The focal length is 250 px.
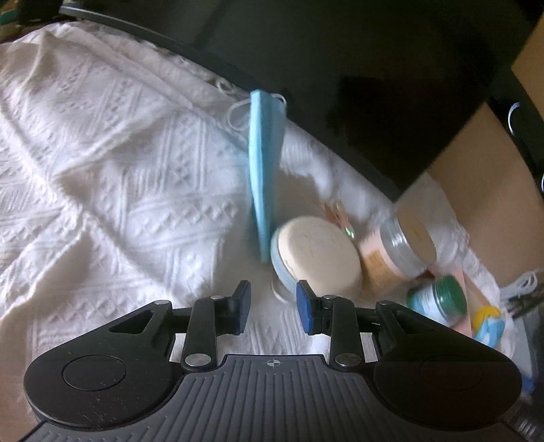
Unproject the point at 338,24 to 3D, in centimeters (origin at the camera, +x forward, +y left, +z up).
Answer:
(20.8, -7.3, 22.2)

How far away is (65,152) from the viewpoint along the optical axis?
173 mm

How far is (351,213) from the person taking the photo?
0.35 m

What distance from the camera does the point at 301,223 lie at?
0.817 ft

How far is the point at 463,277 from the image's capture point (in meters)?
0.38

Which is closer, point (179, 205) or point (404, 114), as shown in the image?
point (179, 205)

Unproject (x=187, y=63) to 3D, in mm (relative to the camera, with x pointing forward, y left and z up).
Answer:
(292, 121, 230)

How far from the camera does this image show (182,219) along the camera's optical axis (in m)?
0.20

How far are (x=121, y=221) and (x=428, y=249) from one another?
0.31 metres

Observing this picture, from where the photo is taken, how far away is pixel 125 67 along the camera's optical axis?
0.25m

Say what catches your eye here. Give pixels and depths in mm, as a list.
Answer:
- cream-topped round container [316,252]: 232 mm
- small pink clip [336,214]: 332 mm
- white cloth [102,190]: 182 mm
- folded blue face mask [264,160]: 246 mm
- tan label [378,268]: 252 mm

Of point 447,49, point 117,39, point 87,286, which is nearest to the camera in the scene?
point 87,286

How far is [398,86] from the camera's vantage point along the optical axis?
0.23 metres

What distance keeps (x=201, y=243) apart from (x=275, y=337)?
104 mm

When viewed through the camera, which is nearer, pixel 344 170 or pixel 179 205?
pixel 179 205

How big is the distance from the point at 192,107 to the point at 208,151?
100 mm

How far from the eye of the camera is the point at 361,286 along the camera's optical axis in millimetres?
272

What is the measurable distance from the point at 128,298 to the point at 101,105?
0.21 meters
